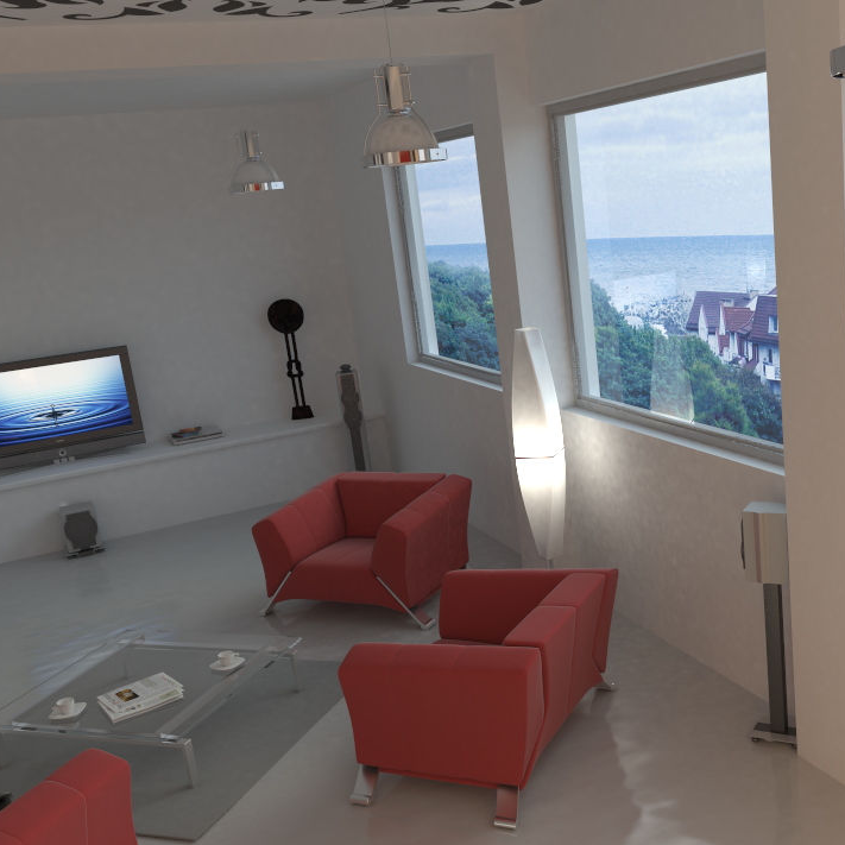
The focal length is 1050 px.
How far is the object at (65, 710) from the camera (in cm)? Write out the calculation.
Edge pixels: (52, 708), (85, 708)
Real size ≈ 16.2 cm
Size in the image = 85 - 52 = 33 px
Depth = focal length · real size / size in the image = 1050 · 16.2 / 33 = 515.5 cm
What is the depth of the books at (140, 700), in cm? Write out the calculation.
Edge pixels: (103, 710), (179, 682)
Real size ≈ 40.4 cm
Size in the image = √((179 - 103)² + (710 - 682)²) = 81 px
Depth = focal length · real size / size in the image = 1050 · 40.4 / 81 = 523.7 cm
